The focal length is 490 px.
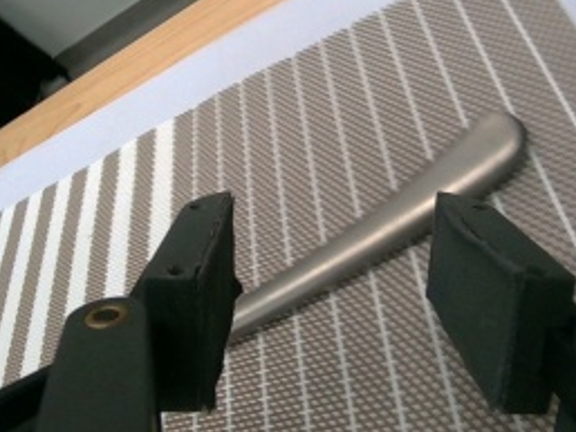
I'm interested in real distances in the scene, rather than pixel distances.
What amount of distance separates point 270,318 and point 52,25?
1.90 m

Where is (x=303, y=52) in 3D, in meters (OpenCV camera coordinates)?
(0.006, -0.066, 0.193)

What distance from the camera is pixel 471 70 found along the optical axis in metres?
0.15

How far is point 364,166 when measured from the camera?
0.506ft

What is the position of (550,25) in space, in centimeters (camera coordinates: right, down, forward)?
(7.8, -5.7, 14.2)

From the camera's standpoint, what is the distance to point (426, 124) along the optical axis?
149 millimetres

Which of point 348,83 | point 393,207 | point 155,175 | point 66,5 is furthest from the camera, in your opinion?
point 66,5

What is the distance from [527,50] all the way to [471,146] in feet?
0.15

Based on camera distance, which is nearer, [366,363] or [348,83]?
[366,363]

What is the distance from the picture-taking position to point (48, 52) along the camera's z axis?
178.9 centimetres

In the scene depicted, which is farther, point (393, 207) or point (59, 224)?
point (59, 224)

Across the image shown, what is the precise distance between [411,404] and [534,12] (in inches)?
4.75

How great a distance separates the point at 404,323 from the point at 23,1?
1.90m

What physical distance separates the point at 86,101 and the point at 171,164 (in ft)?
0.49

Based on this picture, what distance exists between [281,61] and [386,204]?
0.310ft

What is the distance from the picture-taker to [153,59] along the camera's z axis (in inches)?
11.74

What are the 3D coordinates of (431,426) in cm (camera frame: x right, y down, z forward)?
(3.3, 4.8, 11.3)

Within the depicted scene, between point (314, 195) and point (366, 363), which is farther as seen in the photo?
point (314, 195)

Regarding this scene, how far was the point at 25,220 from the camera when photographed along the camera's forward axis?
249 mm

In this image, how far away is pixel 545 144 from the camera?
0.418ft

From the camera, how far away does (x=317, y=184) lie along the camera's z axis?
161 millimetres

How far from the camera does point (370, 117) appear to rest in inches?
6.35

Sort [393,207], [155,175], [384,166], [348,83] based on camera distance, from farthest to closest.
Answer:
1. [155,175]
2. [348,83]
3. [384,166]
4. [393,207]
